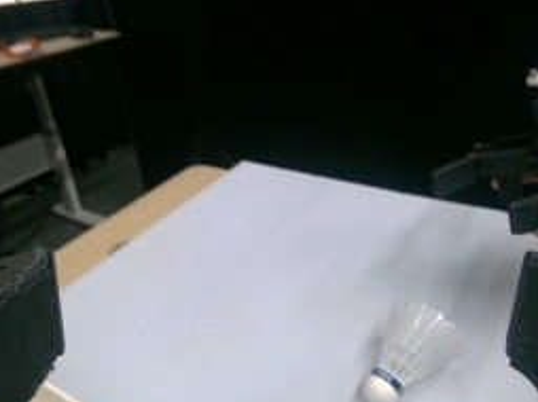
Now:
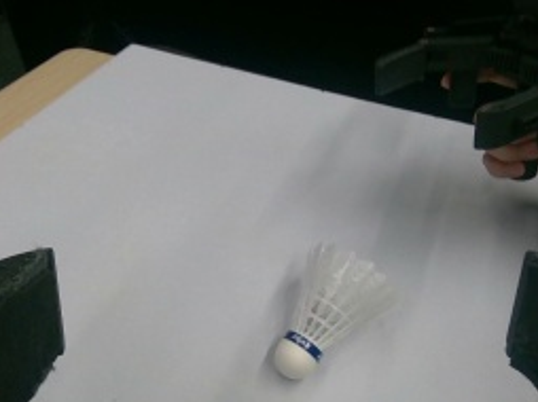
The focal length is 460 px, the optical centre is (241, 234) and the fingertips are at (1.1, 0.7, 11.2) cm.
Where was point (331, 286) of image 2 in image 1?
[408, 331]
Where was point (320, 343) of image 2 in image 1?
[401, 379]
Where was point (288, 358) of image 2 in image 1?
[374, 390]
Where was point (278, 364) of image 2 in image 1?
[366, 396]
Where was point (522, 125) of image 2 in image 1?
out of view
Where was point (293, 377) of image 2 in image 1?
out of view
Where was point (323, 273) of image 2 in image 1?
[401, 322]
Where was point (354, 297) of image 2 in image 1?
[428, 340]
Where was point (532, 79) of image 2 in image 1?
out of view
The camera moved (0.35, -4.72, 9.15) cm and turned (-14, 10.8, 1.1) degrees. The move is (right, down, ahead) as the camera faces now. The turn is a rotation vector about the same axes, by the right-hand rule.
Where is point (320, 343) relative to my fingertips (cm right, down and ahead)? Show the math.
Same point in image 1: (401, 379)
Lens distortion: small
With the camera's turn undone = (401, 379) rotated by (14, -10.8, -1.1) degrees = (305, 256)
Disparity in y = 256 - 343 = -87 px
Pixels from centre = 256 - 234 = 22 px
Depth = (focal length * move down - pixels from centre * move ahead) / disparity = (460 * (-4.72) - 22 * 9.15) / (-87) = (-2171.2 - 201.3) / (-87) = -2372.5 / (-87) = 27.3 cm
Right of the camera = (x - centre x) * depth / focal length = (320 - 241) * 27.3 / 460 = 4.7 cm
Down from the camera = (y - centre y) * depth / focal length = (343 - 234) * 27.3 / 460 = 6.5 cm
Offset = (right, down, depth) - fingertips = (4.7, 6.5, 27.3) - (1.1, 0.7, 11.2) = (3.6, 5.8, 16.1) cm
Is that point where the fingertips would close? no
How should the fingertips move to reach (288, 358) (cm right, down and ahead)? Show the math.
Same point in image 1: (374, 390)
Lens distortion: small
With the camera's turn undone = (374, 390) rotated by (14, -10.8, -1.1) degrees = (281, 267)
Disparity in y = 267 - 358 = -91 px
Pixels from centre = 267 - 234 = 33 px
Depth = (focal length * move down - pixels from centre * move ahead) / disparity = (460 * (-4.72) - 33 * 9.15) / (-91) = (-2171.2 - 301.95) / (-91) = -2473.15 / (-91) = 27.2 cm
Right of the camera = (x - centre x) * depth / focal length = (288 - 241) * 27.2 / 460 = 2.8 cm
Down from the camera = (y - centre y) * depth / focal length = (358 - 234) * 27.2 / 460 = 7.3 cm
Offset = (right, down, depth) - fingertips = (2.8, 7.3, 27.2) - (1.1, 0.7, 11.2) = (1.7, 6.6, 16.0) cm
Is that point where the fingertips would close? no
